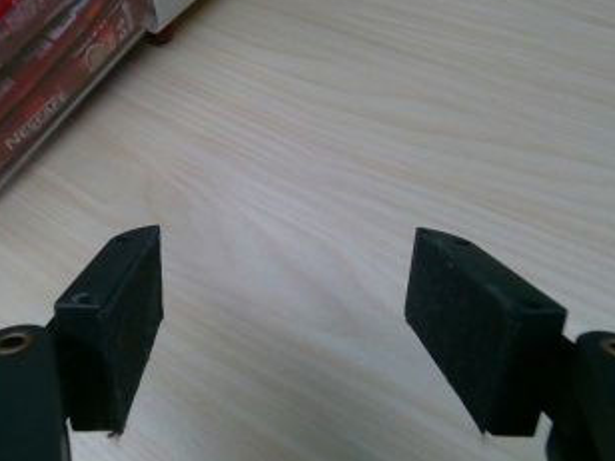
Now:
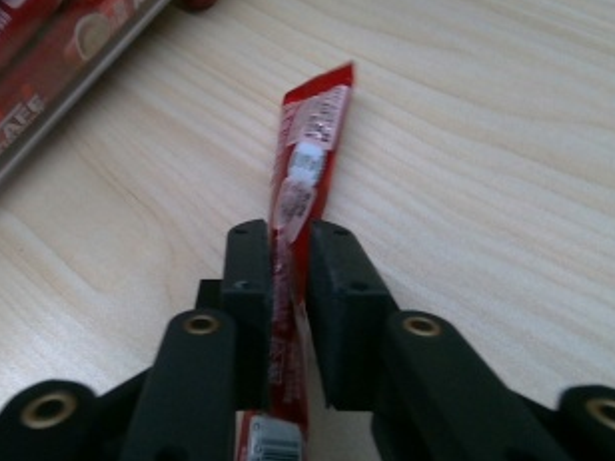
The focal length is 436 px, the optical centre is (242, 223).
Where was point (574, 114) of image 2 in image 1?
[391, 91]
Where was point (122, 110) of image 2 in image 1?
[113, 105]
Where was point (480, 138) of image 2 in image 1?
[335, 107]
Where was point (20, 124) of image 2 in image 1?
[53, 109]
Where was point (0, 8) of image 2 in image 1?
[47, 40]
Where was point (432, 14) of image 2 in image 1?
[310, 39]
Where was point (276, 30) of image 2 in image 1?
[211, 53]
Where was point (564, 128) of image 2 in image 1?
[385, 99]
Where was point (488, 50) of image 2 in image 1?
[343, 58]
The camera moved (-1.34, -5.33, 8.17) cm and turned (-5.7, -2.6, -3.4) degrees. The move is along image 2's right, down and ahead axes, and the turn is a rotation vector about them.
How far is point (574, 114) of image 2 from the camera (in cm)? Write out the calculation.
Same point in image 1: (391, 91)
Lens distortion: small
With the camera's turn undone = (391, 91) rotated by (5.7, 2.6, 3.4) degrees = (429, 50)
Parallax in x = 429 - 574 = -145 px
Pixels from centre = 429 - 242 = 187 px
Depth = (focal length * move right - pixels from centre * move ahead) / parallax = (436 * (-1.34) - 187 * 8.17) / (-145) = (-584.24 - 1527.79) / (-145) = -2112.03 / (-145) = 14.6 cm
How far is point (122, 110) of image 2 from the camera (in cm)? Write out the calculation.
Same point in image 1: (113, 105)
Lens distortion: small
With the camera's turn undone = (113, 105) rotated by (5.7, 2.6, 3.4) degrees = (139, 52)
Parallax in y = 52 - 110 = -58 px
Pixels from centre = 52 - 223 = -171 px
Depth = (focal length * move down - pixels from centre * move ahead) / parallax = (436 * (-5.33) - (-171) * 8.17) / (-58) = (-2323.88 - (-1397.07)) / (-58) = -926.81 / (-58) = 16.0 cm
